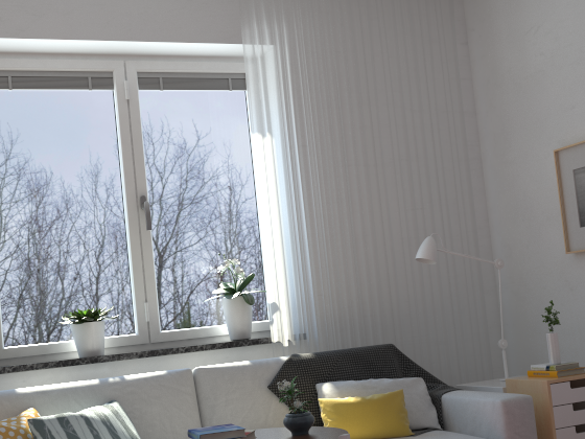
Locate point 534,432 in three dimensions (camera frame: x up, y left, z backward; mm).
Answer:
(-890, -1013, -3840)

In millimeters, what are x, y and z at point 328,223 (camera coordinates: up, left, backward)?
(-20, -186, -4773)

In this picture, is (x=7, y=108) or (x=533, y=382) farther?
(x=7, y=108)

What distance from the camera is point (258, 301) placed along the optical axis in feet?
16.2

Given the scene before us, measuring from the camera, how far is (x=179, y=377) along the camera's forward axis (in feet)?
13.5

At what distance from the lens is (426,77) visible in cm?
512

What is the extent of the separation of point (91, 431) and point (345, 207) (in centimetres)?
185

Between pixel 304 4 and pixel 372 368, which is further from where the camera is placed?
pixel 304 4

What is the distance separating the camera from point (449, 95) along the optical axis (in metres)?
5.16

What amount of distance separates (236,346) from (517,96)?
2.00m

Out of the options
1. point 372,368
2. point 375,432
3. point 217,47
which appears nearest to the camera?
point 375,432

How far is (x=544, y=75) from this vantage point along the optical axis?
4.76 meters

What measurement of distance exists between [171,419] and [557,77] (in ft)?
8.29

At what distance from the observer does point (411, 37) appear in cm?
511

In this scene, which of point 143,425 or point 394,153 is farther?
point 394,153

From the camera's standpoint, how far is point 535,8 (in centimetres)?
480

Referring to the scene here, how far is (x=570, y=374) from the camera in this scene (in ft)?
13.3

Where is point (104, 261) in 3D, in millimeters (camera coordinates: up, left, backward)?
(-213, 939, -4643)

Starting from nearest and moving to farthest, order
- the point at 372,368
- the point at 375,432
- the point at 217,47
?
the point at 375,432, the point at 372,368, the point at 217,47

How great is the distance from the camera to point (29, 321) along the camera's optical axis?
446 centimetres

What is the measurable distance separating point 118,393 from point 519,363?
227 centimetres

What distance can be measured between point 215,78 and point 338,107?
2.25 feet

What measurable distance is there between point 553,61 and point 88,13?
2315 mm
